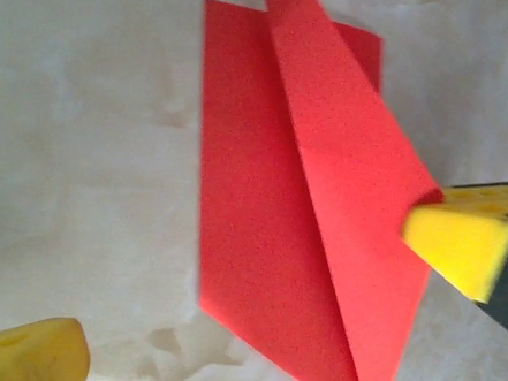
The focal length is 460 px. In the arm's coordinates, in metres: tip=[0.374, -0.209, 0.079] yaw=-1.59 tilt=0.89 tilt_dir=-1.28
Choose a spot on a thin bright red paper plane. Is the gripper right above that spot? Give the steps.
Thin bright red paper plane: at (289, 211)
Where the gripper would land: (142, 263)
Error right in the picture ≈ 0.061 m
Error up in the picture ≈ 0.004 m
Picture right, in the arm's axes = (cos(yaw), sin(yaw)) = (cos(-1.59), sin(-1.59)) = (-0.019, -1.000)
Picture up, in the arm's axes = (-sin(yaw), cos(yaw)) = (1.000, -0.019)
Move = error right × picture right + error up × picture up = 0.061 × (-0.019, -1.000) + 0.004 × (1.000, -0.019) = (0.003, -0.061) m
Goal = tip + move = (0.374, -0.209) + (0.003, -0.061) = (0.377, -0.270) m
Length of the move = √(0.003² + (-0.061)²) = 0.061 m
Lined up (within 0.02 m)? 0.061 ≥ 0.02, so no
